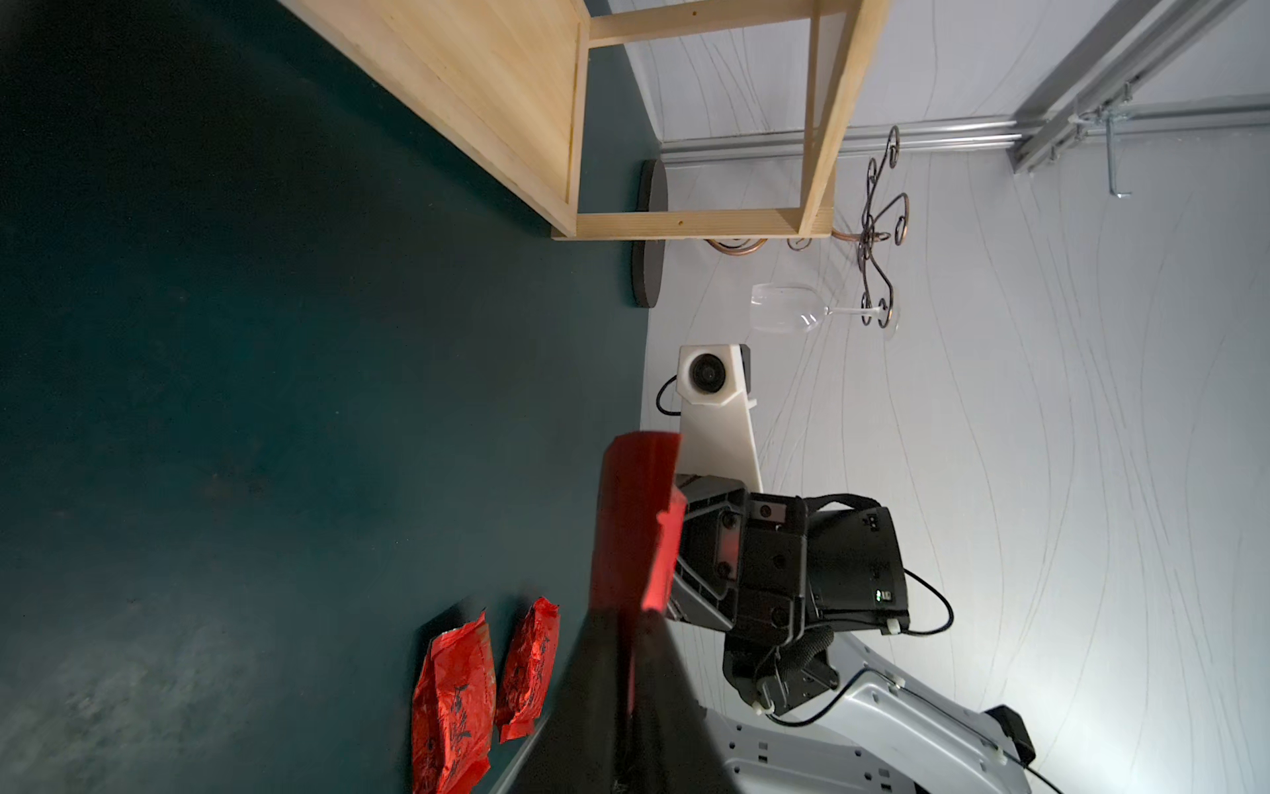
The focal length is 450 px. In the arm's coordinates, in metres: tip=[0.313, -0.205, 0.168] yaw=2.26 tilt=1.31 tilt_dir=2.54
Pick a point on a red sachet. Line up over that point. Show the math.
Red sachet: at (531, 685)
Where the gripper would land: (135, 533)
Gap right in the picture ≈ -0.025 m (measured parallel to the ground, though from here the point appears right of the landing spot)
Gap up in the picture ≈ 0.009 m (measured parallel to the ground, though from here the point appears below the landing spot)
Picture right, in the arm's axes = (cos(yaw), sin(yaw)) = (cos(2.26), sin(2.26)) = (-0.636, 0.772)
Picture up, in the arm's axes = (-sin(yaw), cos(yaw)) = (-0.772, -0.636)
Move = gap right × picture right + gap up × picture up = -0.025 × (-0.636, 0.772) + 0.009 × (-0.772, -0.636) = (0.009, -0.025) m
Target = tip + move = (0.313, -0.205) + (0.009, -0.025) = (0.322, -0.230) m
Length of the move = √(0.009² + (-0.025)²) = 0.027 m
Lined up before moving (within 0.02 m)? 0.027 ≥ 0.02, so no
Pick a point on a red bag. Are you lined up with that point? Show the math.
Red bag: at (452, 720)
Where the gripper would land: (135, 533)
Gap right in the picture ≈ 0.104 m
Gap up in the picture ≈ -0.163 m
Picture right, in the arm's axes = (cos(yaw), sin(yaw)) = (cos(2.26), sin(2.26)) = (-0.636, 0.772)
Picture up, in the arm's axes = (-sin(yaw), cos(yaw)) = (-0.772, -0.636)
Move = gap right × picture right + gap up × picture up = 0.104 × (-0.636, 0.772) + (-0.163) × (-0.772, -0.636) = (0.060, 0.184) m
Target = tip + move = (0.313, -0.205) + (0.060, 0.184) = (0.373, -0.021) m
Length of the move = √(0.060² + 0.184²) = 0.194 m
Lined up (within 0.02 m)? 0.194 ≥ 0.02, so no
